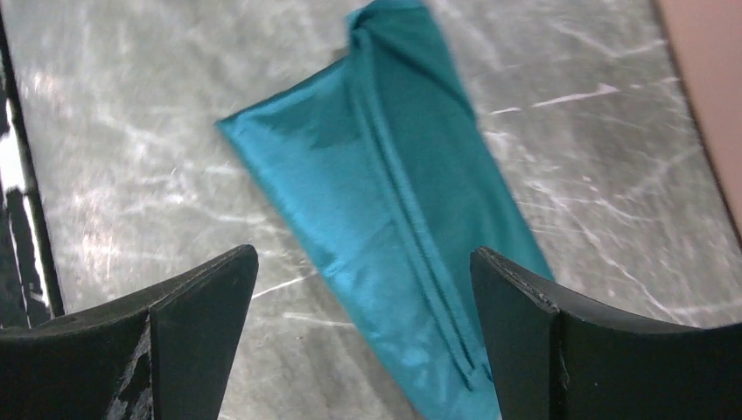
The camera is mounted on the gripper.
fingers to the cloth located at <361, 149> how far
Answer: 116 mm
